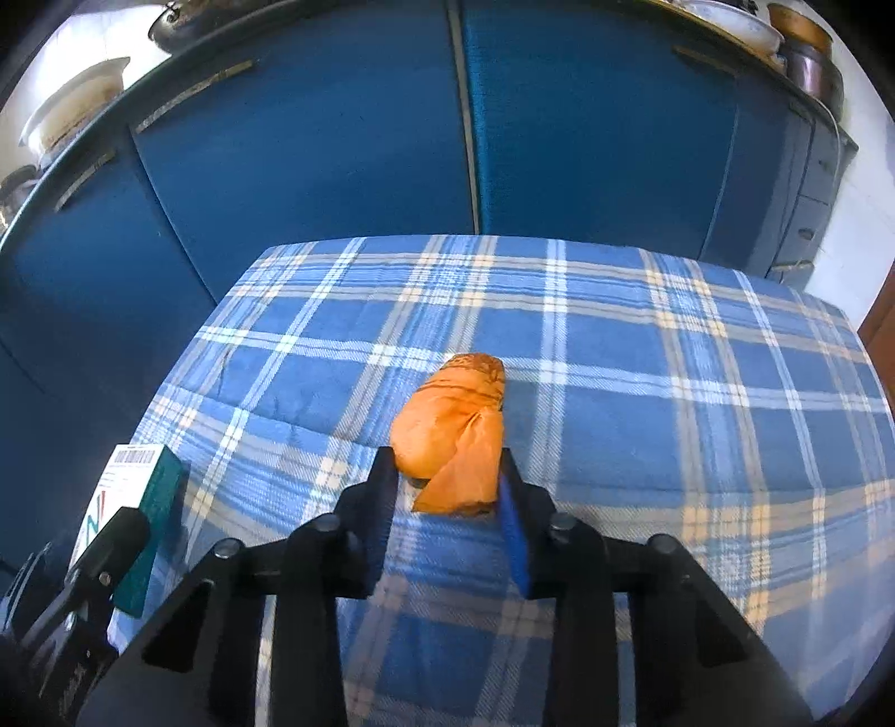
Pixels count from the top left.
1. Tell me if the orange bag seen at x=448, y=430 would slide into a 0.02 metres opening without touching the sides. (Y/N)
N.
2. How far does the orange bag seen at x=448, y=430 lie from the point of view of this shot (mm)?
113
